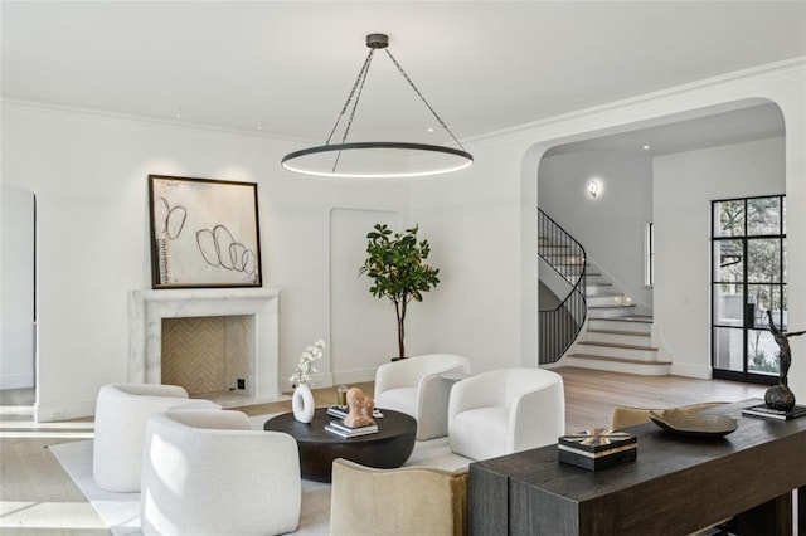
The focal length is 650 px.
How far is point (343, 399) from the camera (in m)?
4.877
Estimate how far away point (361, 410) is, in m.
4.453
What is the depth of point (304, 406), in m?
4.684
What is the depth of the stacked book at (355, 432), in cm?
439.5
